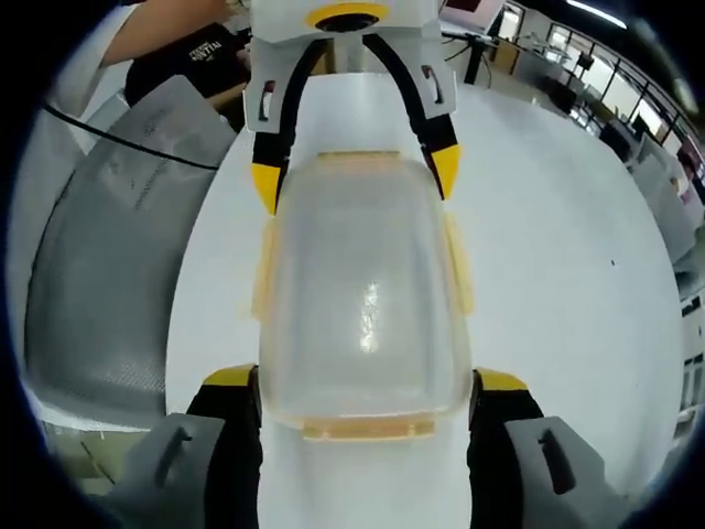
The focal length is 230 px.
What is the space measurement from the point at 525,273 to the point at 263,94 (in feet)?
0.879

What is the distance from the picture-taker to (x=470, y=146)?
0.276 m

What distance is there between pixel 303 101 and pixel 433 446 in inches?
20.15

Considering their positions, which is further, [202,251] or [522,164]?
[522,164]

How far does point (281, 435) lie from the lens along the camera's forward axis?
0.142 metres

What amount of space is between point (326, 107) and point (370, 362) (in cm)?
38.4

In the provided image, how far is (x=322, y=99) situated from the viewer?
0.335 metres

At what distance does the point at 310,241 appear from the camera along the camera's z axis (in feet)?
0.478

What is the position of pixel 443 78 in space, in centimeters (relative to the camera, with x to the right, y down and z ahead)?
(4.7, -11.0, 9.5)

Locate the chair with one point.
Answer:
(100, 277)

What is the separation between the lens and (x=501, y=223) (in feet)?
0.723

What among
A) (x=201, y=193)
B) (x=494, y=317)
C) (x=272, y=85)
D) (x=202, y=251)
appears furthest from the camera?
(x=201, y=193)

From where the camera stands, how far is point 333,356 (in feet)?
0.401

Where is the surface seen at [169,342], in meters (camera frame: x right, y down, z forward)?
(-0.198, 0.075, 0.170)

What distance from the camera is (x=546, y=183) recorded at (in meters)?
0.255

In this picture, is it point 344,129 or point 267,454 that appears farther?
point 344,129

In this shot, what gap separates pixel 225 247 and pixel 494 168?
343mm

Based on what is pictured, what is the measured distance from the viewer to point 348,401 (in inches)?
4.42
